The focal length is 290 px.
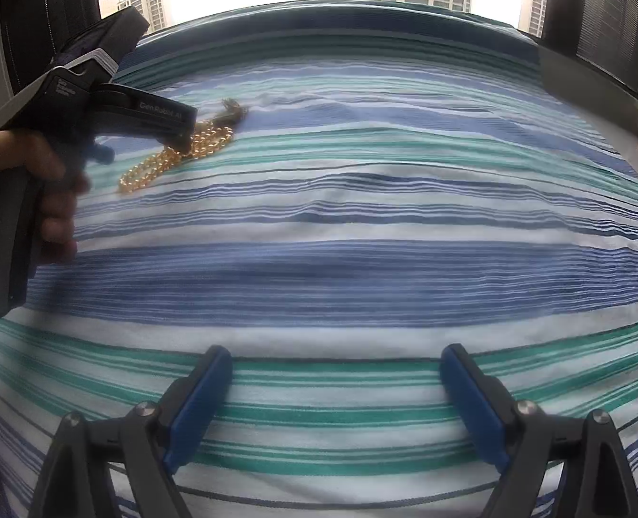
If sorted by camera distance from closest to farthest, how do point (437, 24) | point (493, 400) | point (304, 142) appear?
point (493, 400)
point (304, 142)
point (437, 24)

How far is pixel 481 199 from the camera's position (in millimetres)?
175

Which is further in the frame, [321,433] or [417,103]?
[417,103]

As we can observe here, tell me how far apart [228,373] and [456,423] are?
0.308 ft

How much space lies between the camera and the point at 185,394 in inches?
3.02

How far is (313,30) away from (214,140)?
0.389 meters

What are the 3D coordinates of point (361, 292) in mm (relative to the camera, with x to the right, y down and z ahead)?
(20, 16, 136)

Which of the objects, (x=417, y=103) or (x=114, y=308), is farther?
(x=417, y=103)

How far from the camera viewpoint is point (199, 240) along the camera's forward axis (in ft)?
0.542

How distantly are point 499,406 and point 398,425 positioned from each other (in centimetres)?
4.4

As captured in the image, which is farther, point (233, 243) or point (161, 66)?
point (161, 66)

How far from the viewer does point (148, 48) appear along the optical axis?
43.1 cm

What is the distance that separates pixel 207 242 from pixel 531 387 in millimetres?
187

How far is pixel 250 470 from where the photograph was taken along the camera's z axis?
0.287 ft

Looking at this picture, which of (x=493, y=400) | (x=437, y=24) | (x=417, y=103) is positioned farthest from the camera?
(x=437, y=24)

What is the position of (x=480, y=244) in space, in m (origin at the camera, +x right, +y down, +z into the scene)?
(0.093, -0.009, 0.150)

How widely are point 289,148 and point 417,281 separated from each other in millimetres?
153

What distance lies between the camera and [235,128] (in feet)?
0.865

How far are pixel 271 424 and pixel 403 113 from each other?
29.1cm

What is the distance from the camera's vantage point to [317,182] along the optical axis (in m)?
0.192

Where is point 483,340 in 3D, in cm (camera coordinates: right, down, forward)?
(7.4, 3.7, 11.4)

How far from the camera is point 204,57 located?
0.464 meters

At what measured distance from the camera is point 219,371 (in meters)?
0.099
